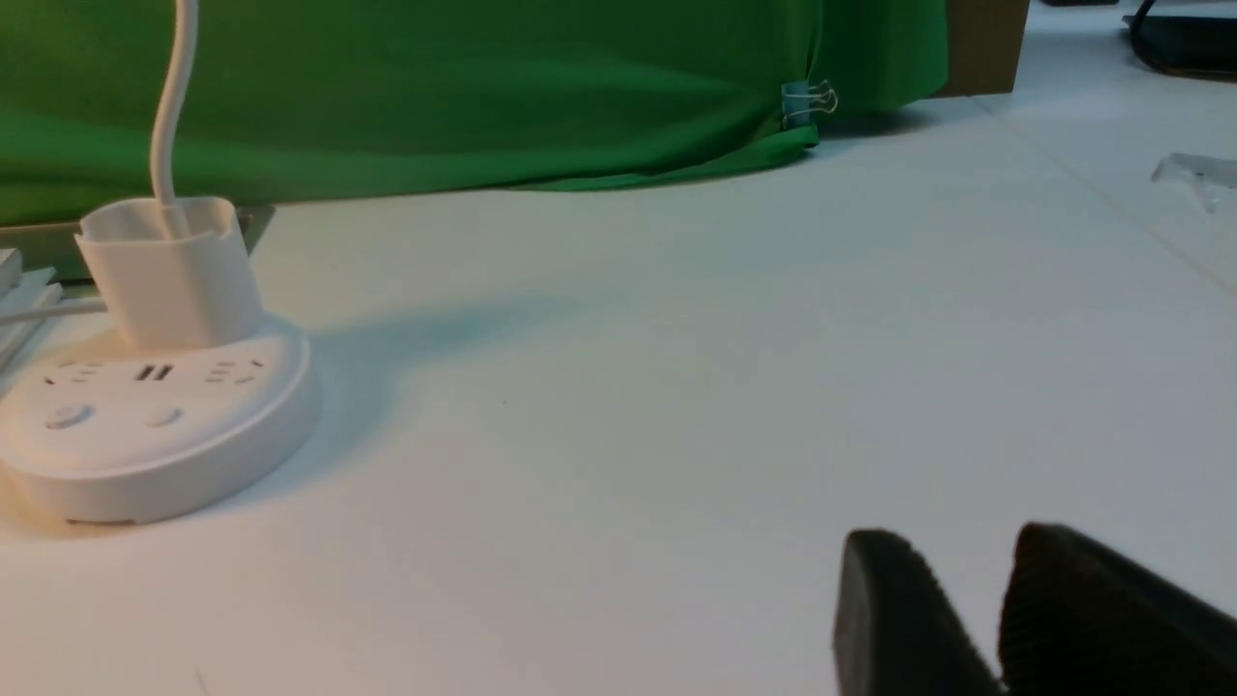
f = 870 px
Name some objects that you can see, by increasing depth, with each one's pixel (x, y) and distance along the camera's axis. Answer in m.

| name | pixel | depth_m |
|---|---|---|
| white power strip | [103, 429] | 0.361 |
| white power adapter | [197, 392] | 0.381 |
| green cloth | [288, 100] | 0.598 |
| clear plastic piece | [1201, 173] | 0.605 |
| brown cardboard box | [986, 36] | 0.732 |

